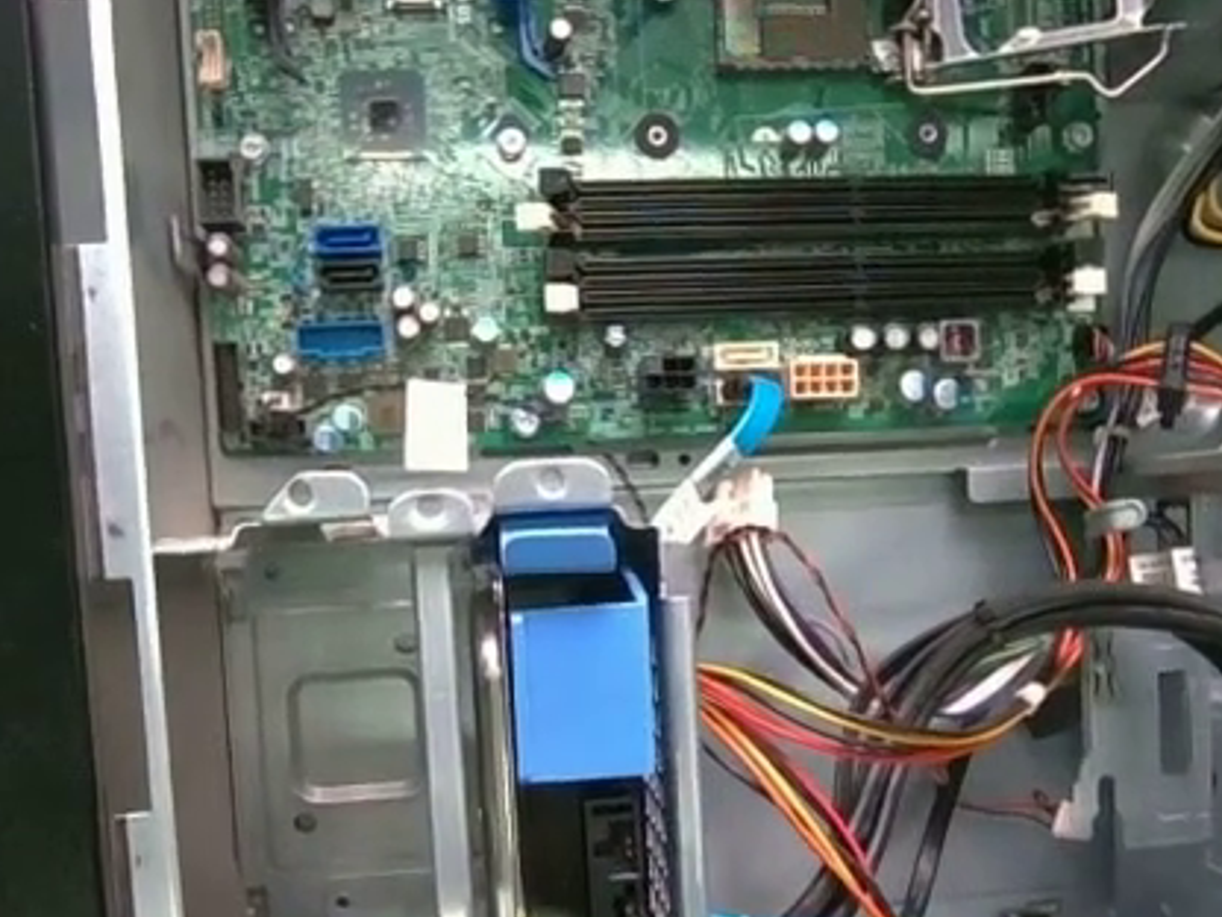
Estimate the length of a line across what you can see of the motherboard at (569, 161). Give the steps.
Real size ≈ 24.3 cm
Opposite edges: (192, 161), (1097, 161)
Apparent size = 1097 − 192 = 905 px
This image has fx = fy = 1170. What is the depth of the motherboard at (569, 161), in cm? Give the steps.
Distance from the camera = focal length × real size ÷ apparent size = 1170 × 24.3 ÷ 905 = 31.4 cm
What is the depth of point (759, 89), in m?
0.31
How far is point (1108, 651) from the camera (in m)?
0.29
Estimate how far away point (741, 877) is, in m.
0.33
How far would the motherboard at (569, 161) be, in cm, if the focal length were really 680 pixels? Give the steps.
Distance from the camera = focal length × real size ÷ apparent size = 680 × 24.3 ÷ 905 = 18.3 cm
